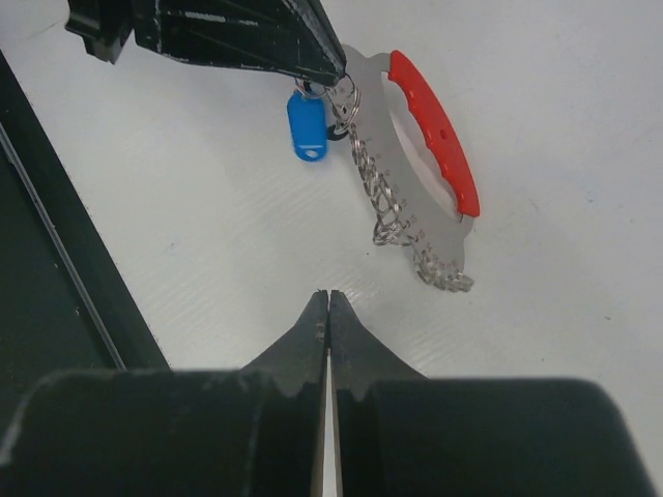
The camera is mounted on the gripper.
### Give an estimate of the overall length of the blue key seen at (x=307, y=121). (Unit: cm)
Roughly 3.7 centimetres

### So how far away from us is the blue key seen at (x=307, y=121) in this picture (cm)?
Roughly 23.6 centimetres

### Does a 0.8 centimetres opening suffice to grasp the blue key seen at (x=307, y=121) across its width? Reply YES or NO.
NO

